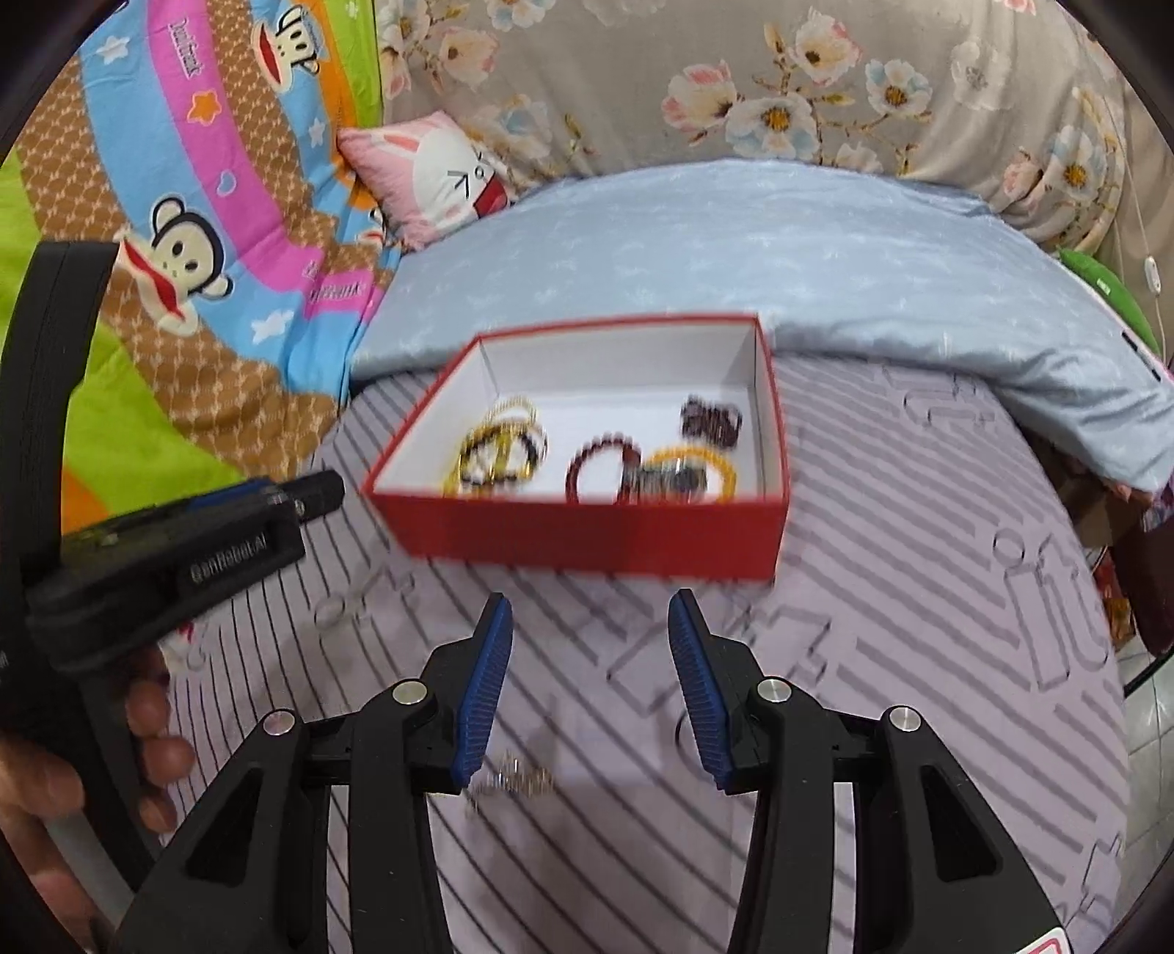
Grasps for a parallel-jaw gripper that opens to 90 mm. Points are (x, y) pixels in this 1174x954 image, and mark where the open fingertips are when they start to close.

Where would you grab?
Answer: [[743, 416], [794, 422]]

